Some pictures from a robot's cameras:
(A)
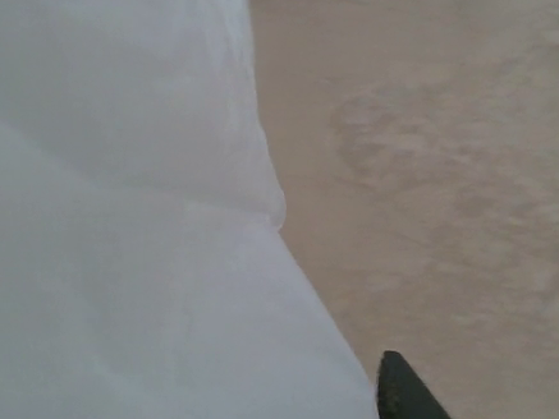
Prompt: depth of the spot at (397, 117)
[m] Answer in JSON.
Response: {"estimate_m": 0.305}

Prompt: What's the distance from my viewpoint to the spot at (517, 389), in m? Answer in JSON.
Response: {"estimate_m": 0.208}

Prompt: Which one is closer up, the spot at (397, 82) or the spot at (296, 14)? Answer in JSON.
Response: {"estimate": "spot at (397, 82)"}

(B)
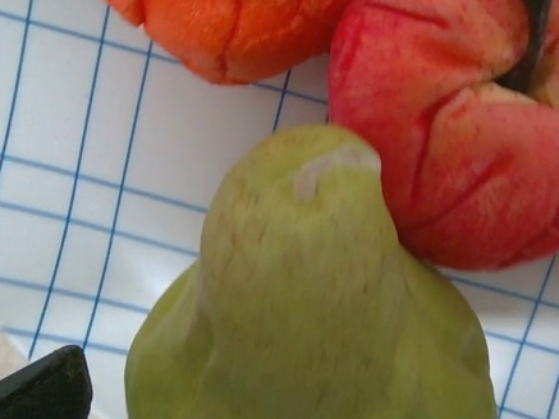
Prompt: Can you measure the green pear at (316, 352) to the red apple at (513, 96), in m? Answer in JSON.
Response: {"estimate_m": 0.045}

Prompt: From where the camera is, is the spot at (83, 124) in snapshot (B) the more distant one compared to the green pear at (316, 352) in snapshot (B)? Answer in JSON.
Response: {"estimate": true}

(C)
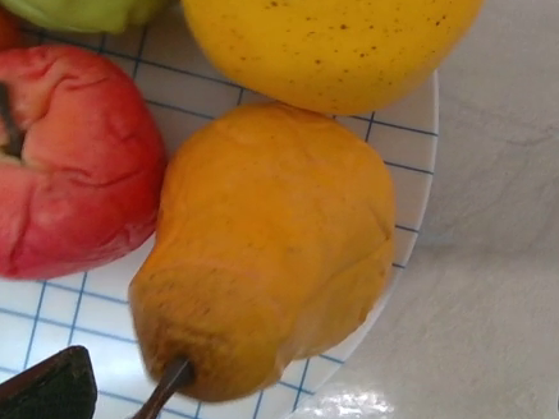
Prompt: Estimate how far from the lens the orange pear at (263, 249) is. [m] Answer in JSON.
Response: {"estimate_m": 0.102}

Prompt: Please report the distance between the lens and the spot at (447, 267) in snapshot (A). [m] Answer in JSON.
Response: {"estimate_m": 0.246}

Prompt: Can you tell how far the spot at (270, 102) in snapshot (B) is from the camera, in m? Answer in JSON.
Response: {"estimate_m": 0.126}

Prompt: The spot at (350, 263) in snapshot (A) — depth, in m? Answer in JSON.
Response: {"estimate_m": 0.262}

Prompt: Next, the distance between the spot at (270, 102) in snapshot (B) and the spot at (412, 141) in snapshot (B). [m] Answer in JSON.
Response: {"estimate_m": 0.061}

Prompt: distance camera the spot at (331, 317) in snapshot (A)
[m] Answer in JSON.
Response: {"estimate_m": 0.250}

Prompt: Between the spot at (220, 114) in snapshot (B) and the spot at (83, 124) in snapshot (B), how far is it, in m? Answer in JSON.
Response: {"estimate_m": 0.035}

